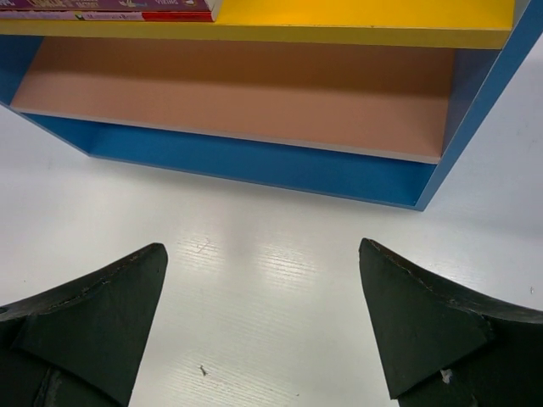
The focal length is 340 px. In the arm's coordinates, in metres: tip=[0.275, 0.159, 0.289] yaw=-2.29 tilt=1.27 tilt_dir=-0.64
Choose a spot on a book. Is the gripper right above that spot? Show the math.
Book: at (151, 17)
Going straight down, the gripper lands at: (323, 305)
Offset right in the image: about -0.061 m
Offset up in the image: about 0.138 m
Image right, in the arm's axes = (cos(yaw), sin(yaw)) = (cos(-2.29), sin(-2.29)) = (-0.659, -0.752)
Image up, in the arm's axes = (-sin(yaw), cos(yaw)) = (0.752, -0.659)
Move = offset right * image right + offset up * image up = -0.061 * (-0.659, -0.752) + 0.138 * (0.752, -0.659) = (0.144, -0.045) m
Goal = tip + move = (0.275, 0.159) + (0.144, -0.045) = (0.419, 0.114) m
Length of the move = sqrt(0.144^2 + (-0.045)^2) = 0.151 m
Lined up (within 0.02 m)? 0.151 >= 0.02, so no
